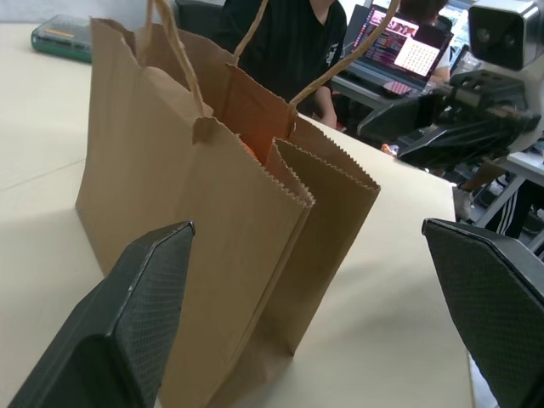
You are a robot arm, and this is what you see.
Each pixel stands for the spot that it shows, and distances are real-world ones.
Going straight from pixel (114, 60) to pixel (518, 394) covers 23 cm.
Going straight from pixel (330, 20) to pixel (435, 122) covers 88 cm.
Going straight from pixel (353, 311) to pixel (468, 286) covers 20 cm.
From where the picture was taken, pixel (435, 122) is about 26 cm away.
The distance between the camera and pixel (330, 20) comes out to 99 cm.
Comparing pixel (518, 394) with pixel (114, 60), the object at greater depth is pixel (114, 60).
The image puts pixel (353, 311) at a depth of 27 cm.
